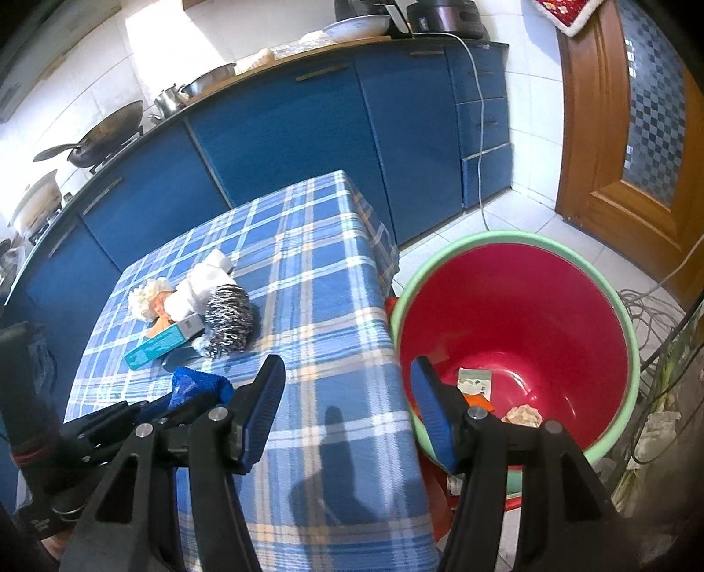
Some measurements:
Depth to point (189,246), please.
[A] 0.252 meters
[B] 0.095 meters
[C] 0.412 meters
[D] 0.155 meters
C
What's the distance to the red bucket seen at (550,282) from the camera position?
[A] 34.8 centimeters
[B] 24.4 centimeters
B
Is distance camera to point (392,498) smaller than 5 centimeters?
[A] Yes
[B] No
B
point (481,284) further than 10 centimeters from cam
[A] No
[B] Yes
B
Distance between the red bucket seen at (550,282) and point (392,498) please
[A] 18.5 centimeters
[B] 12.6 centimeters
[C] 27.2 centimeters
C
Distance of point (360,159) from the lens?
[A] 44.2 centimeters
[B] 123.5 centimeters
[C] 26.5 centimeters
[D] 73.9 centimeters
D
